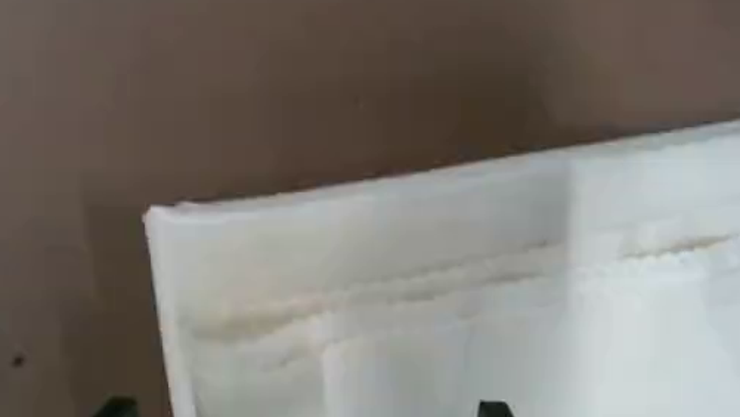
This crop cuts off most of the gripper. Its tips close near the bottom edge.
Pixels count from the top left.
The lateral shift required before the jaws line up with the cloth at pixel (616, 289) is 4.4 inches to the right.
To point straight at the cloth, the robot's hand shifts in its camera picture up.
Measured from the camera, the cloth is 8.6 inches away.
